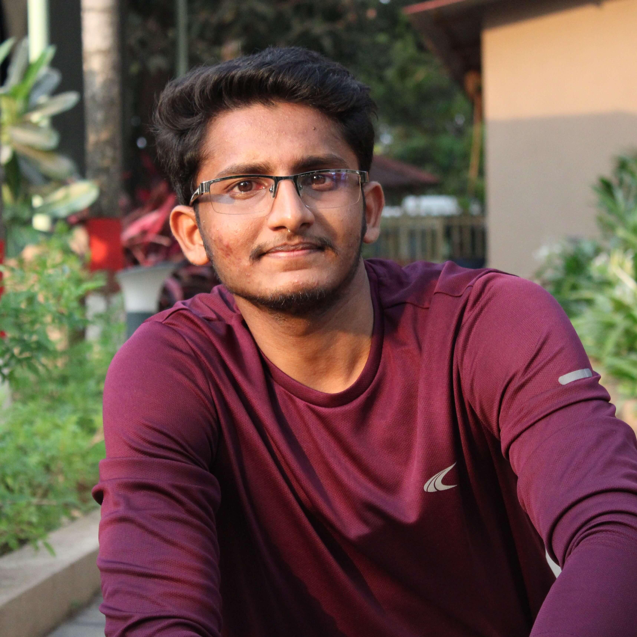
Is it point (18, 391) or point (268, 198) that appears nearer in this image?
point (268, 198)

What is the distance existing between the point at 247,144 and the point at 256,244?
0.25 metres

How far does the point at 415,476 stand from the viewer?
6.36ft

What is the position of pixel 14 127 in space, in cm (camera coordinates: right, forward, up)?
(-182, 510, 115)

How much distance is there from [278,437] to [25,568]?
1.53 metres

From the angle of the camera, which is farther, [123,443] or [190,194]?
[190,194]

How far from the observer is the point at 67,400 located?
173 inches

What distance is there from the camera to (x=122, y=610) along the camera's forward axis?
1.66 m

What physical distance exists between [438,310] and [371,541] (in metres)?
0.57

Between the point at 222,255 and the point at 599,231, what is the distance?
24.3 feet

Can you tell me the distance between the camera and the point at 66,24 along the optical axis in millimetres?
5879

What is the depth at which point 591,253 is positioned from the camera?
314 inches

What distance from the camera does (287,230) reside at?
201 centimetres

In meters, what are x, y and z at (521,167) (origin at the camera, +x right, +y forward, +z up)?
(2.26, 9.49, 1.68)

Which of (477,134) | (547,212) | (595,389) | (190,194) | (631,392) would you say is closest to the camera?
(595,389)

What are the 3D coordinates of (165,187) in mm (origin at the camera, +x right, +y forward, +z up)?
(-1653, 9148, 1410)

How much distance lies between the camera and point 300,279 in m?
2.02

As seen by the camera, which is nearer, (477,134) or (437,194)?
(477,134)

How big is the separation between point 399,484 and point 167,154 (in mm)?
1127

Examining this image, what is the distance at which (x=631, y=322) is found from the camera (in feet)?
19.3

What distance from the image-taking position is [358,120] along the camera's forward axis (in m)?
2.28

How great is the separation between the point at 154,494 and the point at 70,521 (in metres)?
2.15

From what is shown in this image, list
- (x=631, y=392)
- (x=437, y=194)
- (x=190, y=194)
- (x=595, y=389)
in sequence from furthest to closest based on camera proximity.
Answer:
(x=437, y=194) > (x=631, y=392) > (x=190, y=194) > (x=595, y=389)
